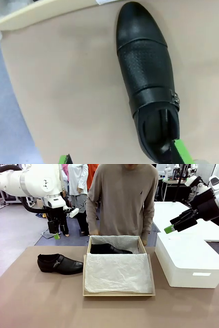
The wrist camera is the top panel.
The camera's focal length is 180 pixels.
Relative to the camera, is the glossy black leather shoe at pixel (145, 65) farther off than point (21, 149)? nope
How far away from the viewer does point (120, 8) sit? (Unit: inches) 11.8 in
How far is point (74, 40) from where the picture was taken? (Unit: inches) 12.3 in
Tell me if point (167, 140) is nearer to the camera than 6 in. nope
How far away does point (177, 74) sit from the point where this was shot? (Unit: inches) 13.2 in
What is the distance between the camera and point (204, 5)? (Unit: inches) 11.7 in
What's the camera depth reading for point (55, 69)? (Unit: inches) 12.8 in
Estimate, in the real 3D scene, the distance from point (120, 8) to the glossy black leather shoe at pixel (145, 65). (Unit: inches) 4.4 in
